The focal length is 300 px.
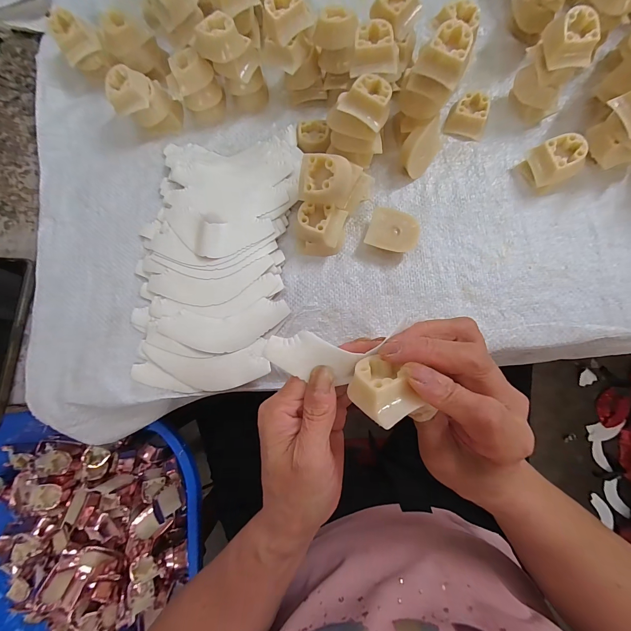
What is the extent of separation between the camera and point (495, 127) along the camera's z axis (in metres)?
0.307

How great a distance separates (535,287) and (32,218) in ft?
1.668

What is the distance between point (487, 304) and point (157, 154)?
366mm

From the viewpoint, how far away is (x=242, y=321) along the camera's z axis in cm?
26.9

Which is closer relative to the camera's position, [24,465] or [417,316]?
[417,316]

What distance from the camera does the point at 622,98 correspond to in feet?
0.809

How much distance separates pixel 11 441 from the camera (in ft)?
1.545

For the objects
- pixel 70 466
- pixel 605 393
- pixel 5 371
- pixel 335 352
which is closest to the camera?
pixel 335 352

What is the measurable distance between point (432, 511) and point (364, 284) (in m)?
0.248

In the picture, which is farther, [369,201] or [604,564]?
[369,201]

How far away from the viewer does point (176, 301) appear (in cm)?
27.5

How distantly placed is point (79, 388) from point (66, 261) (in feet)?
0.418

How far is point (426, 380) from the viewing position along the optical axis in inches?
5.86

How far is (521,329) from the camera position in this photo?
269 millimetres

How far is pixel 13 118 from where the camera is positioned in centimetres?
33.8

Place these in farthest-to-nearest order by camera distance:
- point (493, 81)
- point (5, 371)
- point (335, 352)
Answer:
point (493, 81) > point (5, 371) > point (335, 352)

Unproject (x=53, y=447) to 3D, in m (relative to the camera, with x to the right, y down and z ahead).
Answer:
(-0.366, 0.185, 0.414)

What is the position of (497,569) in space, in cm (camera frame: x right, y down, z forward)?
(14.7, 20.6, 23.9)

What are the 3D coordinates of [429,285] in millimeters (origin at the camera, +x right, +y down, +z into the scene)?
(108, -28, 280)

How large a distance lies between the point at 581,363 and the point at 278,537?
1.133 meters

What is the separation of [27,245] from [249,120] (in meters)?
0.267

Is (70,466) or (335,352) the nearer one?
(335,352)

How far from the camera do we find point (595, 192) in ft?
0.948
